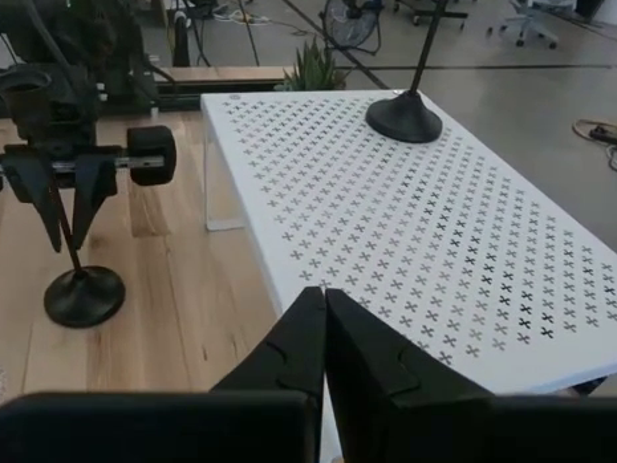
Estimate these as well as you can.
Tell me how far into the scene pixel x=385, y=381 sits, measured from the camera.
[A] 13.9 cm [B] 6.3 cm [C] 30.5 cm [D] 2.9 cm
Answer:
[B] 6.3 cm
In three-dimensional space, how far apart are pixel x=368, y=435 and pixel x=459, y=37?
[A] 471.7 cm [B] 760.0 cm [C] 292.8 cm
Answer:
[A] 471.7 cm
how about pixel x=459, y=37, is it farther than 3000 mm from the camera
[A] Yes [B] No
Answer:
[A] Yes
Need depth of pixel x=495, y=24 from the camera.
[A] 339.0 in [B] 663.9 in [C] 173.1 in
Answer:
[C] 173.1 in
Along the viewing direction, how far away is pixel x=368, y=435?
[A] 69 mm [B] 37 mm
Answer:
[A] 69 mm
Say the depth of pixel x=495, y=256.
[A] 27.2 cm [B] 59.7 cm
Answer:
[A] 27.2 cm
